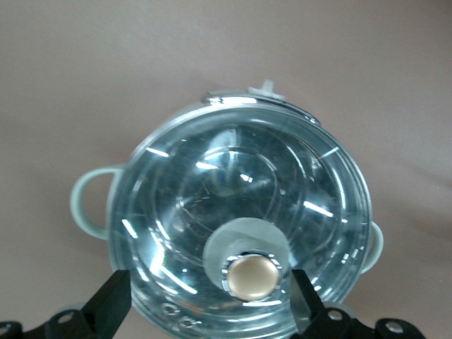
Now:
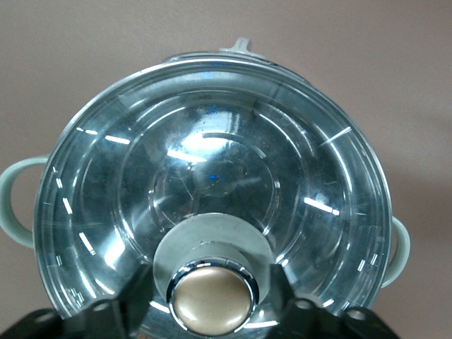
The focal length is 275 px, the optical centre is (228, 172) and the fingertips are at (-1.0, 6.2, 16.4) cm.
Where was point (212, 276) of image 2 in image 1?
[254, 262]
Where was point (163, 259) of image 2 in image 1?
[213, 249]
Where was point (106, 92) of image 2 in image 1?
[173, 126]
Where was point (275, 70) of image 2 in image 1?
[293, 113]
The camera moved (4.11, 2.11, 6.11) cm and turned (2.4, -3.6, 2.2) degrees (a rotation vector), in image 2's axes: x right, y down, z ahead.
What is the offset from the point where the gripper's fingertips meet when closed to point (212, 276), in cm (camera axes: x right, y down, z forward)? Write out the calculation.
In image 1: (254, 262)
Lens distortion: small
With the camera's turn undone = (254, 262) rotated by (-2.4, 3.6, -2.2) degrees = (276, 274)
Parallax in x = 276 - 212 = 64 px
Pixels from centre = 276 - 228 = 48 px
Depth = (focal length * move right - pixels from centre * move ahead) / parallax = (275 * 4.11 - 48 * 6.11) / 64 = (1130.25 - 293.28) / 64 = 836.97 / 64 = 13.1 cm
Right of the camera = (x - centre x) * depth / focal length = (212 - 228) * 13.1 / 275 = -0.8 cm
Down from the camera = (y - centre y) * depth / focal length = (276 - 172) * 13.1 / 275 = 5.0 cm
From the fingertips = (right, down, depth) - fingertips = (-0.8, 5.0, 13.1) - (-1.0, 6.2, 16.4) = (0.2, -1.2, -3.3) cm
Between the fingers? maybe
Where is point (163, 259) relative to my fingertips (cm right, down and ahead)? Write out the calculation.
In image 1: (213, 249)
Lens distortion: small
With the camera's turn undone = (213, 249) rotated by (-2.4, 3.6, -2.2) degrees = (233, 262)
Parallax in x = 233 - 163 = 70 px
Pixels from centre = 233 - 228 = 5 px
Depth = (focal length * move right - pixels from centre * move ahead) / parallax = (275 * 4.11 - 5 * 6.11) / 70 = (1130.25 - 30.55) / 70 = 1099.7 / 70 = 15.7 cm
Right of the camera = (x - centre x) * depth / focal length = (163 - 228) * 15.7 / 275 = -3.7 cm
Down from the camera = (y - centre y) * depth / focal length = (259 - 172) * 15.7 / 275 = 5.0 cm
From the fingertips = (right, down, depth) - fingertips = (-3.7, 5.0, 15.7) - (-1.0, 6.2, 16.4) = (-2.7, -1.2, -0.7) cm
Between the fingers? maybe
